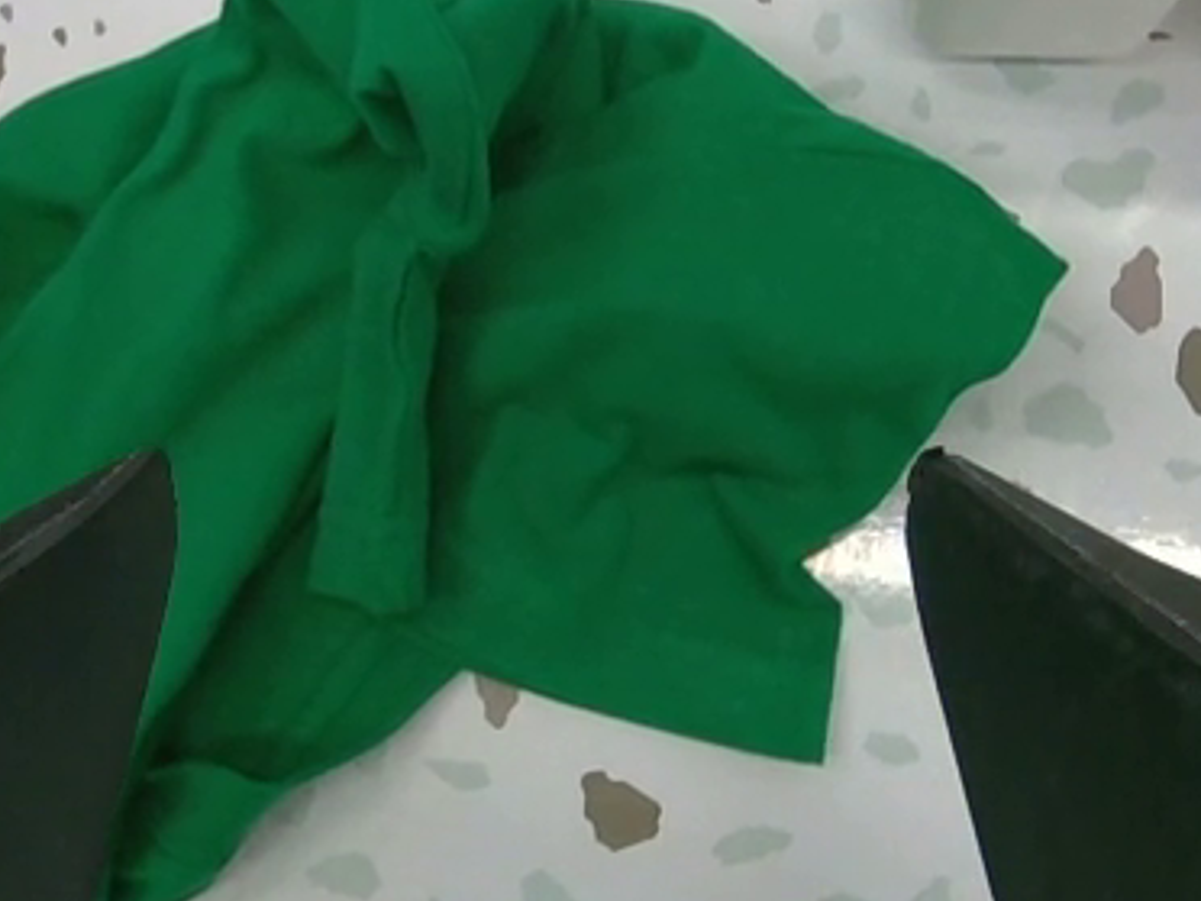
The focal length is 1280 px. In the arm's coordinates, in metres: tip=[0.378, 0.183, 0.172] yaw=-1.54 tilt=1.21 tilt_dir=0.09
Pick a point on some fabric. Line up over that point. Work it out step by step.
Fabric: pixel (518, 324)
Going straight down, the gripper lands at: (642, 627)
Offset right in the picture ≈ -0.022 m
Offset up in the picture ≈ 0.060 m
Picture right, in the arm's axes = (cos(yaw), sin(yaw)) = (cos(-1.54), sin(-1.54)) = (0.031, -1.000)
Picture up, in the arm's axes = (-sin(yaw), cos(yaw)) = (1.000, 0.031)
Move = offset right · picture right + offset up · picture up = -0.022 · (0.031, -1.000) + 0.060 · (1.000, 0.031) = (0.059, 0.024) m
Goal = tip + move = (0.378, 0.183) + (0.059, 0.024) = (0.437, 0.207) m
Length of the move = √(0.059² + 0.024²) = 0.064 m
Lined up to begin with (within 0.02 m)? 0.064 ≥ 0.02, so no
